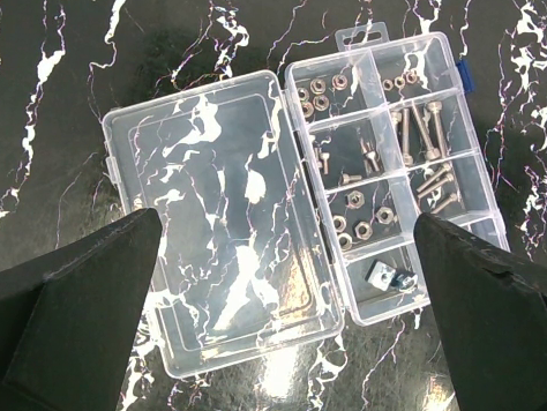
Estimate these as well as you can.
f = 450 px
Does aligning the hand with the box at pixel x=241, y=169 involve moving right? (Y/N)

N

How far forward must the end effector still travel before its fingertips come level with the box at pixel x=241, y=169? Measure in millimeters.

approximately 147mm

